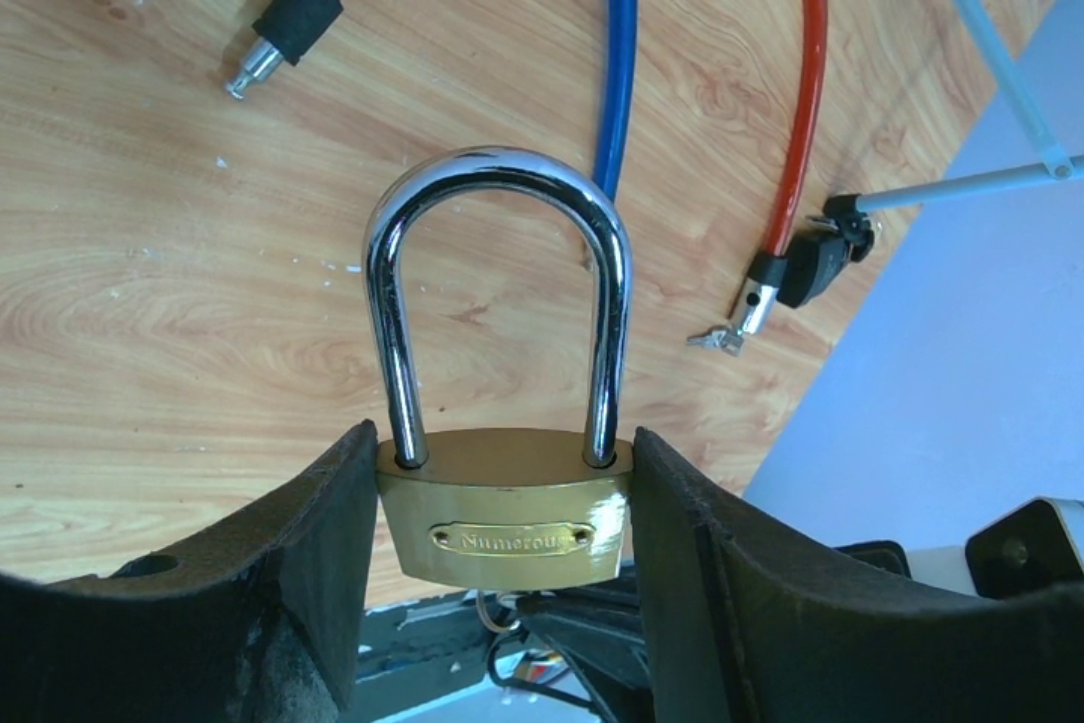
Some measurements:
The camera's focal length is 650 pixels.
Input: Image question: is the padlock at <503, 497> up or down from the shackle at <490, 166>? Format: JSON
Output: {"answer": "down"}
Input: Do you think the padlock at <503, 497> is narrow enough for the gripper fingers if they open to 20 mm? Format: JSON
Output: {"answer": false}
